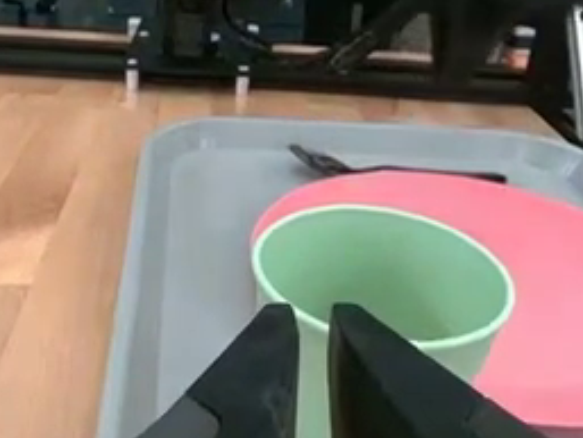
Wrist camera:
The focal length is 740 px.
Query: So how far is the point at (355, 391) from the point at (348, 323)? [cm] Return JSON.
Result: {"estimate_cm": 1.2}
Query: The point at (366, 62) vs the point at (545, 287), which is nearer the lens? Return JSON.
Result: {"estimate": "point at (545, 287)"}
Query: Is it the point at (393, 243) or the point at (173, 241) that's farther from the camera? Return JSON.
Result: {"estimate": "point at (173, 241)"}
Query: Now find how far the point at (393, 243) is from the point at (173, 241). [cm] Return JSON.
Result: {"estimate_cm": 21.8}
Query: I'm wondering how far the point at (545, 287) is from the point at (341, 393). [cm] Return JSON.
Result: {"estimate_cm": 39.7}
